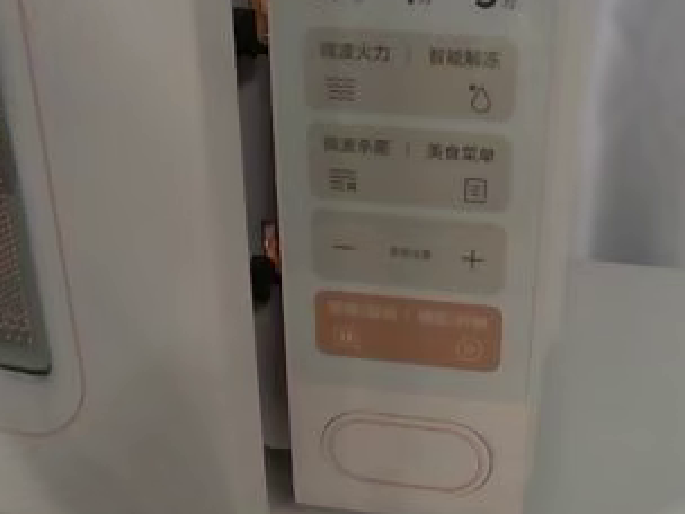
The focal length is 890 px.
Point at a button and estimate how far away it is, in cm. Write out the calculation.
Location: (408, 456)
Endpoints: (324, 443), (492, 461)
Size in pixels = sqrt((492 - 324)**2 + (461 - 443)**2) = 169 px
True size ~ 5.7 cm
Distance from the camera = focal length * true size / size in pixels = 890 * 5.7 / 169 = 30.0 cm
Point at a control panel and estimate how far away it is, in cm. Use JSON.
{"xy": [411, 152], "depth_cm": 25.1}
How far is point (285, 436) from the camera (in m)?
0.324
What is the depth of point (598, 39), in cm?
58.3
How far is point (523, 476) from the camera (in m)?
0.295
